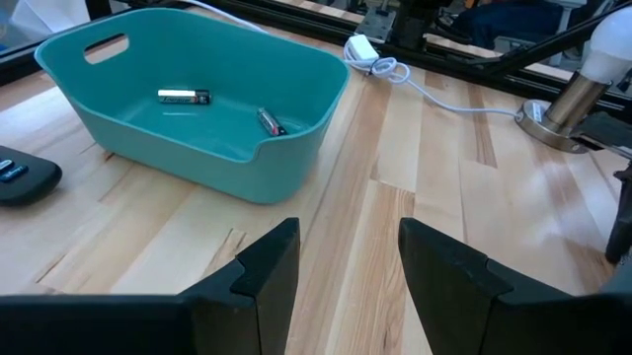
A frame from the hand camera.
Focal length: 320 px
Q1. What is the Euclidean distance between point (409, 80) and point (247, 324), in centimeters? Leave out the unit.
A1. 43.3

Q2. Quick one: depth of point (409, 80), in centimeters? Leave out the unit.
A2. 43.6

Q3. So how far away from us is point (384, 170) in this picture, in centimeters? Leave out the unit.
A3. 30.5

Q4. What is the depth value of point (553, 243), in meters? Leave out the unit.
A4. 0.272

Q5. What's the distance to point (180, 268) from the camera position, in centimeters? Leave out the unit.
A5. 20.1

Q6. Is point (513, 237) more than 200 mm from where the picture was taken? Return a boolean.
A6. True

